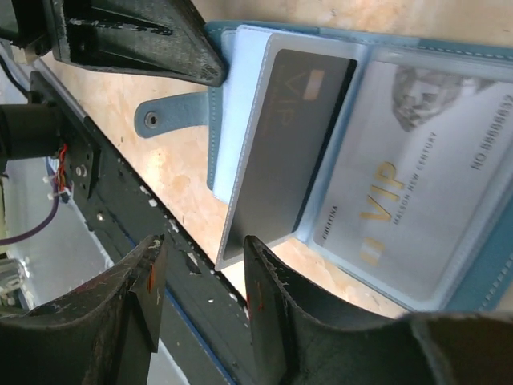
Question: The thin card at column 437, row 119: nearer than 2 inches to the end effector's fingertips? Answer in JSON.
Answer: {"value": false}

